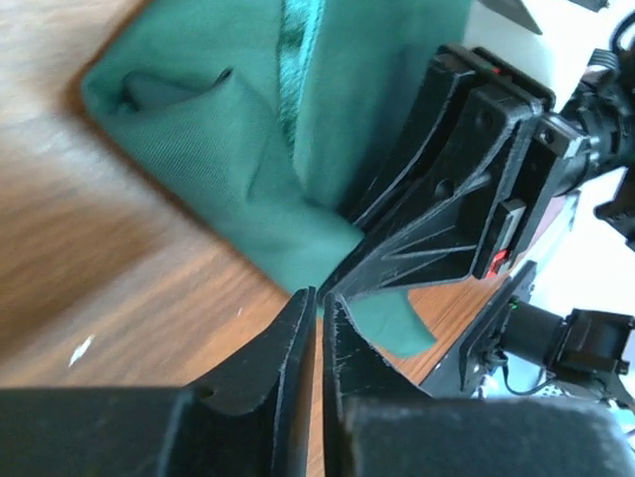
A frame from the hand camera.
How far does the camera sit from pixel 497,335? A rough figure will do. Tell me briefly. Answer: Its depth is about 51 centimetres.
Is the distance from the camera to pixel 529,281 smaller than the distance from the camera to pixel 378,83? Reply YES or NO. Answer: NO
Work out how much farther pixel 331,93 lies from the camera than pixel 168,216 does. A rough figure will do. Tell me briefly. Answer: Looks like 4 centimetres.
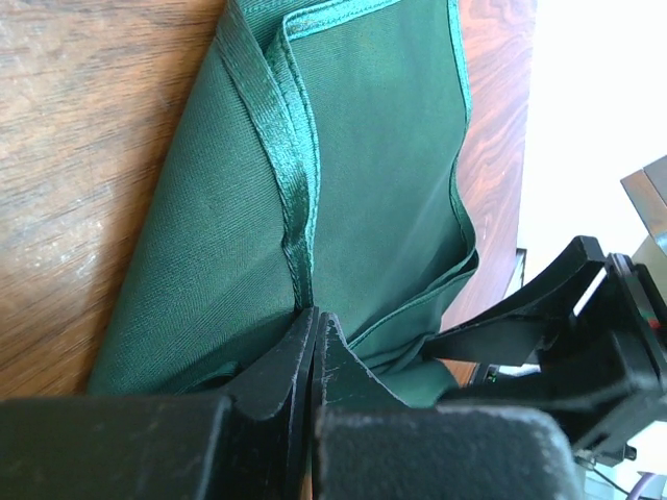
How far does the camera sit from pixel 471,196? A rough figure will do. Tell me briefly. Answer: Its depth is about 35 centimetres.
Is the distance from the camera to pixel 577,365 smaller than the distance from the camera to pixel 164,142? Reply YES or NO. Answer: NO
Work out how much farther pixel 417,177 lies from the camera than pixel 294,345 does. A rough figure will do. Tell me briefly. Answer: Looks like 10 centimetres.
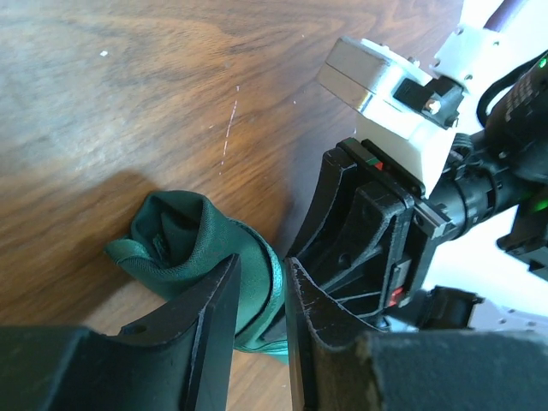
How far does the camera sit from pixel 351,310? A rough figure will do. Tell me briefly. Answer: Its depth is about 21 centimetres.
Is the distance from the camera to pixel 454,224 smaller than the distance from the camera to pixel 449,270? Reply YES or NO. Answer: YES
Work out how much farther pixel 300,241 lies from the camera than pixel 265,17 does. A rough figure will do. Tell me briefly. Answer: Looks like 4 centimetres.
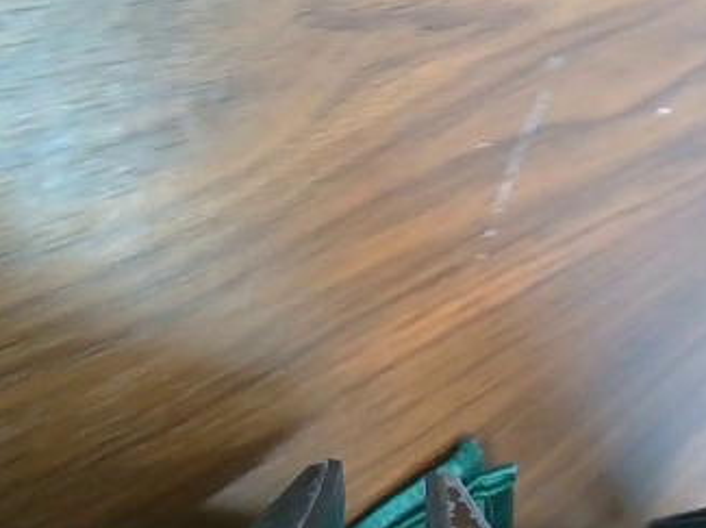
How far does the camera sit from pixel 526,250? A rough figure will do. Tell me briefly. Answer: Its depth is about 19 centimetres.
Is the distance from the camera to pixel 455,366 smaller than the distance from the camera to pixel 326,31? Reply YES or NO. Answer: NO
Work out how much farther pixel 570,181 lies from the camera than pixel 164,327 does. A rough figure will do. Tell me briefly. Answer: Looks like 6 centimetres.
